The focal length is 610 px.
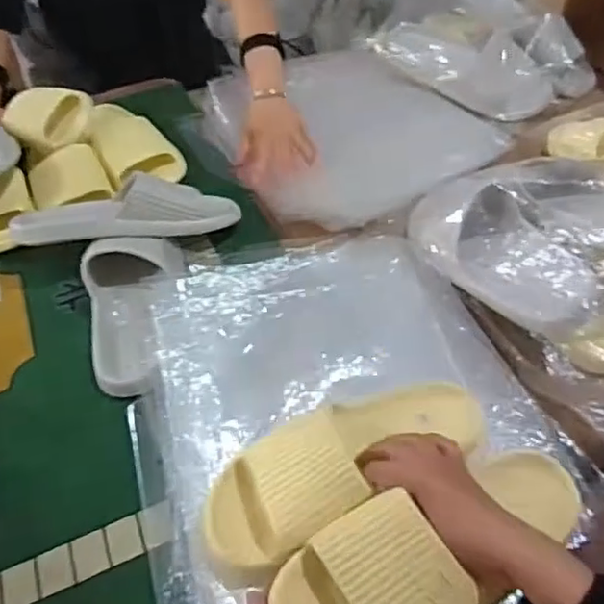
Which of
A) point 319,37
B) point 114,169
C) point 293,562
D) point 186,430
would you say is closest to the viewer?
point 293,562

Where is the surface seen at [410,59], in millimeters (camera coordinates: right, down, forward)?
(162, -364, 918)

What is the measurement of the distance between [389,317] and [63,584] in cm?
39.5

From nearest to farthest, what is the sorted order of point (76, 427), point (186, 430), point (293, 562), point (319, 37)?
point (293, 562) < point (186, 430) < point (76, 427) < point (319, 37)

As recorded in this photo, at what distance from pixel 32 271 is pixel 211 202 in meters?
0.24

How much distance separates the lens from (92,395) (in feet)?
2.15

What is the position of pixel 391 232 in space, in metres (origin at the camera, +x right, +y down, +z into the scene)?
(0.113, -0.088, 0.771)

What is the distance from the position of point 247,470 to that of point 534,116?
70.7cm

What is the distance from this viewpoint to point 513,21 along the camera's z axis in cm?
99.6

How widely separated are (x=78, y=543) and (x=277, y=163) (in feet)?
1.76

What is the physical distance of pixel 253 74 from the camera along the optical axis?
88.0 cm

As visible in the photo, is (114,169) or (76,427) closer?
(76,427)

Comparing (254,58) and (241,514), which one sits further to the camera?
(254,58)

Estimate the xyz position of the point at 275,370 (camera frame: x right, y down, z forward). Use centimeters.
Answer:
(-2.7, 6.9, 61.5)

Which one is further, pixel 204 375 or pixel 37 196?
pixel 37 196

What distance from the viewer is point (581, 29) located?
0.98 m

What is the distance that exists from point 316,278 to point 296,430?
0.22 m

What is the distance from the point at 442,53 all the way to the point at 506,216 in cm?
38.8

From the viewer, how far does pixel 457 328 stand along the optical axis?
0.64m

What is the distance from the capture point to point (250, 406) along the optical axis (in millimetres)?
592

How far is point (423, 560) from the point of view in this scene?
1.396 feet

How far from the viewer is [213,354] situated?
614mm

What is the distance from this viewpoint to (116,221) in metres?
0.71
